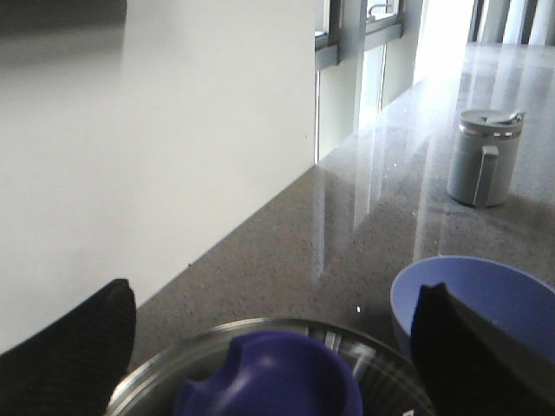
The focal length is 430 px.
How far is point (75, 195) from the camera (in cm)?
36.3
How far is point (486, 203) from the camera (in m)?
0.632
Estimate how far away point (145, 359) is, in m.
0.398
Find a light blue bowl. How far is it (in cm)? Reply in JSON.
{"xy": [517, 302], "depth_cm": 40.6}
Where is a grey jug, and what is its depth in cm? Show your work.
Location: (488, 138)
Endpoints: (474, 206), (493, 110)
Span in the image = √((493 - 474)² + (206 - 110)²) = 98 px
True span ≈ 14.7 cm
Distance = focal length · true span / span in the image = 430 · 14.7 / 98 = 64.5 cm
